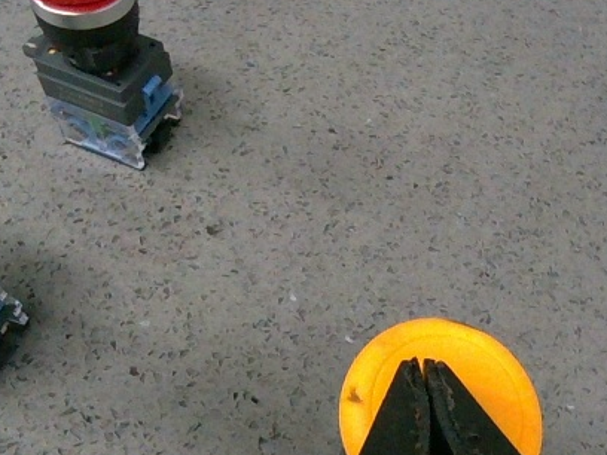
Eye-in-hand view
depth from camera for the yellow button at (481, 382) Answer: 11.0cm
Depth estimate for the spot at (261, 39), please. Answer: 27.4cm
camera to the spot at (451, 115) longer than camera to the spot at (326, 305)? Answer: yes
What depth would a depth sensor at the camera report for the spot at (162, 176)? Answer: 23.0cm
